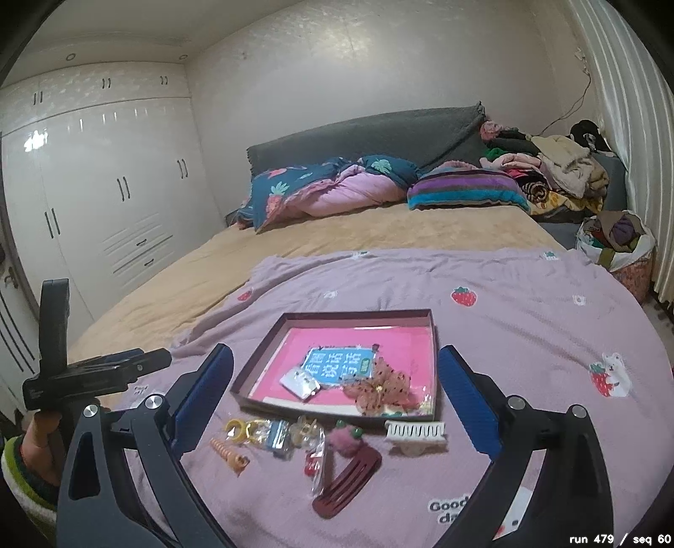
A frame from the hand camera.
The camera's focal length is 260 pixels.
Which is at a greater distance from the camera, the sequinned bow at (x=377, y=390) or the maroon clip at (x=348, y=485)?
The sequinned bow

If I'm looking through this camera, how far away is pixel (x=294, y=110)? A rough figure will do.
Roughly 208 cm

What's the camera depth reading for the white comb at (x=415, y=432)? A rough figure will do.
Roughly 25 cm

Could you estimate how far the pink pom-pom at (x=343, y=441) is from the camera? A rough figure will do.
Roughly 27 cm

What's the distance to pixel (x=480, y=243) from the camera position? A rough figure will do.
Roughly 73 cm

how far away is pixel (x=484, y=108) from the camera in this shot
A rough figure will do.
Roughly 155 cm

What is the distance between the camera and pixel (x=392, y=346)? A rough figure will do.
Roughly 44 cm

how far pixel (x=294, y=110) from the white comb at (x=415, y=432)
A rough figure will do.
Roughly 259 cm

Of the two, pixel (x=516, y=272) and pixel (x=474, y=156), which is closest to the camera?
Pixel (x=516, y=272)

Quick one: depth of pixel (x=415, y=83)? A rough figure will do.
Roughly 167 cm

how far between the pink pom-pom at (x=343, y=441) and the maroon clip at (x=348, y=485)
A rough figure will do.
Roughly 6 cm

